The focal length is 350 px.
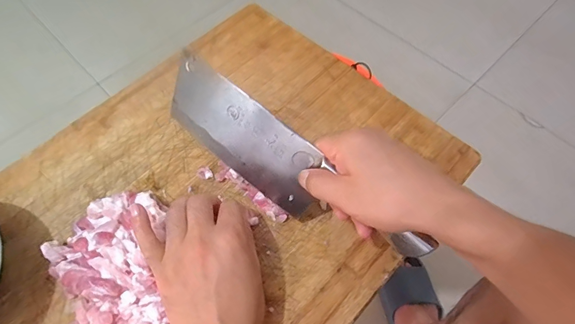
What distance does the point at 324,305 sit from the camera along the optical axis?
33.7cm

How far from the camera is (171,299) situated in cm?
29.1

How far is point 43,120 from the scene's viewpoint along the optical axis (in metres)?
1.20

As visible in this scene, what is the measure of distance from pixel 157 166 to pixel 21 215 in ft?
0.49

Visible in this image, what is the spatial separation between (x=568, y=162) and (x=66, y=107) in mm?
1540

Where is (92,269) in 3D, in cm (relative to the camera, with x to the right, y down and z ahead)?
(-17.6, 9.7, 32.0)

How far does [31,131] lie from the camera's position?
118.8cm

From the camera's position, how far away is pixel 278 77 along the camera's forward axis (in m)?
0.47

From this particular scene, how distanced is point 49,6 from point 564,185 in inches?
66.38

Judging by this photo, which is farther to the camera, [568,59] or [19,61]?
[19,61]

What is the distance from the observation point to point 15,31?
1.18m

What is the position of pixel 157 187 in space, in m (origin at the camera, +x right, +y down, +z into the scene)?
(-0.145, 0.028, 0.397)

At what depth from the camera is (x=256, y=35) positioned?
1.672 ft

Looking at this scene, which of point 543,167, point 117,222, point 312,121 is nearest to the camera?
point 117,222

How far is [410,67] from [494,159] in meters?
0.36

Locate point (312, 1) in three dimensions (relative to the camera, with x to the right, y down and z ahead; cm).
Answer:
(9.1, -58.4, 129.2)

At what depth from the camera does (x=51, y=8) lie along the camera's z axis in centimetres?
122.9

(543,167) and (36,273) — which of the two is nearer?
(36,273)

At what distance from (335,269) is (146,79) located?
0.34 meters

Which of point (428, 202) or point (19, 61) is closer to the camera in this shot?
point (428, 202)

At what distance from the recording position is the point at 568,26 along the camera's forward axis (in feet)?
3.41

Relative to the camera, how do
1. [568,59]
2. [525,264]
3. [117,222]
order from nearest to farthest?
[525,264] → [117,222] → [568,59]

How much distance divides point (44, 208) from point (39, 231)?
0.03 m
